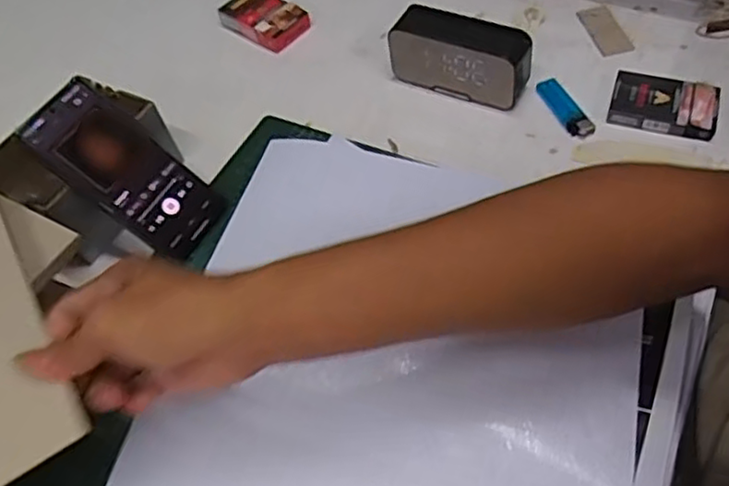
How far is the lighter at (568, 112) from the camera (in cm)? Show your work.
Edge pixels: (541, 81), (587, 137)
Real size across the view ≈ 7.3 cm
Size in the image = √((587 − 541)² + (137 − 81)²) = 72 px
Focal length ≈ 660 px
Distance = focal length × real size / size in the image = 660 × 7.3 / 72 = 66.9 cm
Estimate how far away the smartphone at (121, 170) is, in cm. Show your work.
Edge pixels: (45, 104), (198, 245)
Real size across the view ≈ 17.7 cm
Size in the image = √((198 − 45)² + (245 − 104)²) = 208 px
Distance = focal length × real size / size in the image = 660 × 17.7 / 208 = 56.2 cm
